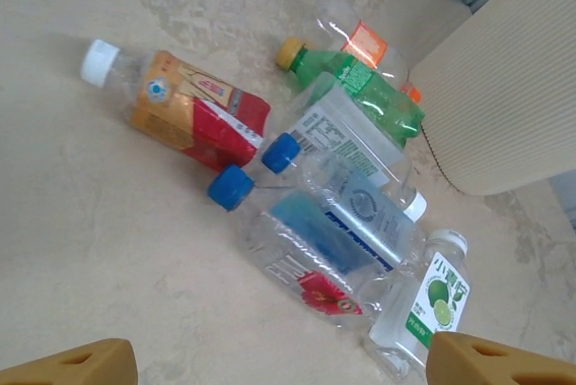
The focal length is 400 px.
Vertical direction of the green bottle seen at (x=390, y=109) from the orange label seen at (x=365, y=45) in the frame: down
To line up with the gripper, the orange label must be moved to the left in this image.
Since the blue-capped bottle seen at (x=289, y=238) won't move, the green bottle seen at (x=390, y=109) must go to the left in the image to meet it.
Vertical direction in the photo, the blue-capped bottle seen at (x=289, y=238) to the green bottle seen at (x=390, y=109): up.
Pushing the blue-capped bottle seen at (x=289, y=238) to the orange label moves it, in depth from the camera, farther
